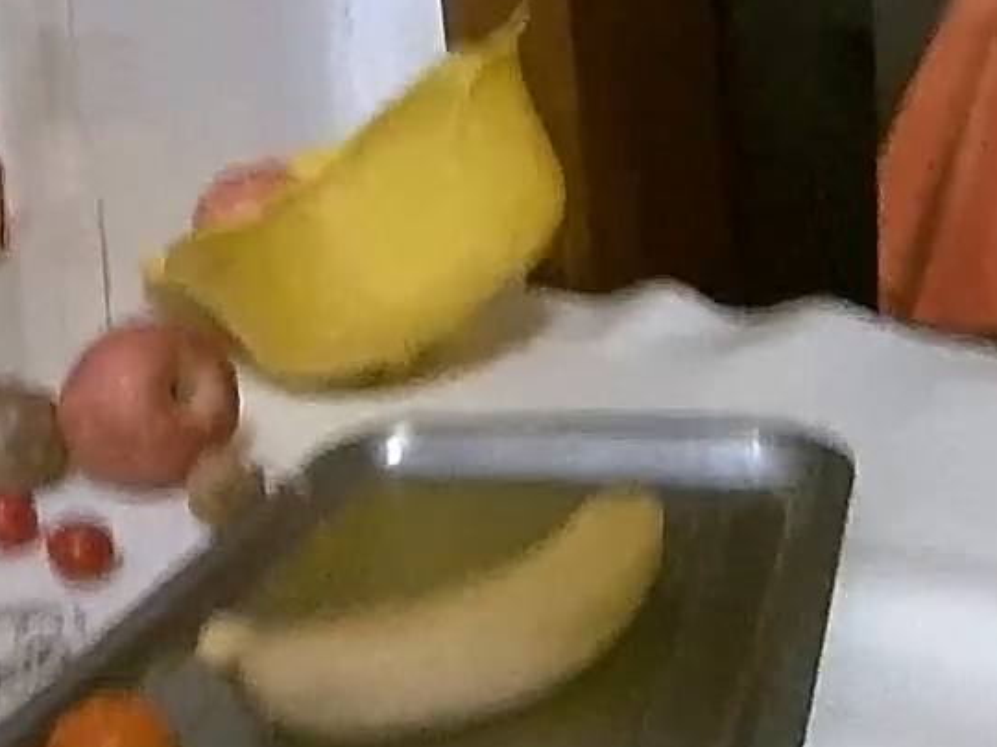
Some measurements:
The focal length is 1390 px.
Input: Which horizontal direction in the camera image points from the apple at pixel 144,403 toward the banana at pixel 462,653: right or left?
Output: right
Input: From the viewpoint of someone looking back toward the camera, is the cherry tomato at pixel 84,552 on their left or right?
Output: right
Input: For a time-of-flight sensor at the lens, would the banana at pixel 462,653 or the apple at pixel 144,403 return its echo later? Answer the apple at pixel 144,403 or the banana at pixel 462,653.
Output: the apple
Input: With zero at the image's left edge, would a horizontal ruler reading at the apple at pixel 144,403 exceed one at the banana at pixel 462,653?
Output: no
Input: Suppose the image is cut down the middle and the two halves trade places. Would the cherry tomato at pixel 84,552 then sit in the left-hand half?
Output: no
